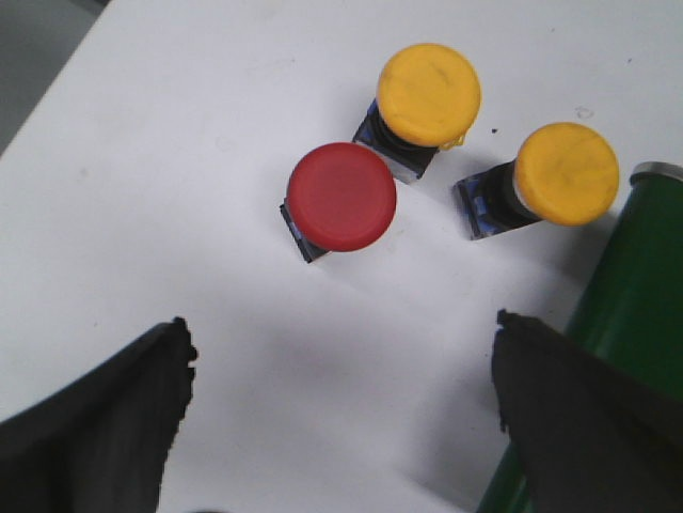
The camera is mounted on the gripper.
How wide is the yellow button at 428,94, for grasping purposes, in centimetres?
Maybe 3.7 cm.

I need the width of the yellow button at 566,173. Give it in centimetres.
Probably around 3.7 cm.

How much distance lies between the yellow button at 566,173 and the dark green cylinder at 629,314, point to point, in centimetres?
Just about 5.5 cm.

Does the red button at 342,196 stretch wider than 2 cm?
Yep

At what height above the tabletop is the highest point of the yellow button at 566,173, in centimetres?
It reaches 7.5 cm.

